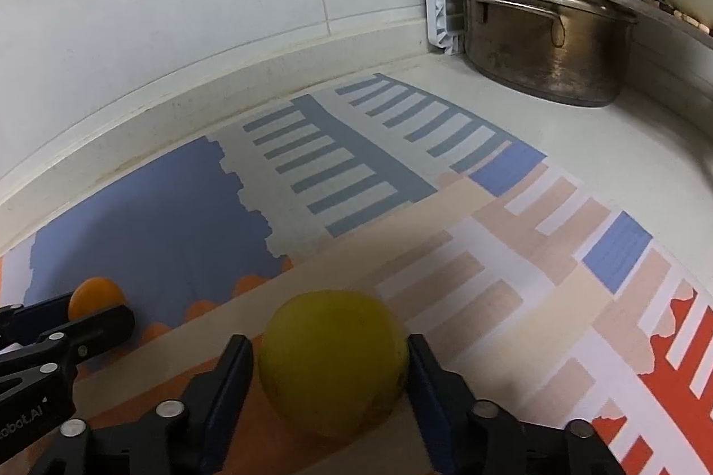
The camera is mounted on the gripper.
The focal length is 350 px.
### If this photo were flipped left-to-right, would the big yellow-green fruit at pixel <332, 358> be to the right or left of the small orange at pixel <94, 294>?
left

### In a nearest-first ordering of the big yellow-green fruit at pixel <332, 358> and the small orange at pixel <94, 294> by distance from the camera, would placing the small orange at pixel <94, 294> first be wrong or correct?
wrong

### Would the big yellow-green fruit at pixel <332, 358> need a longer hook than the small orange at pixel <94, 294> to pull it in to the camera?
no

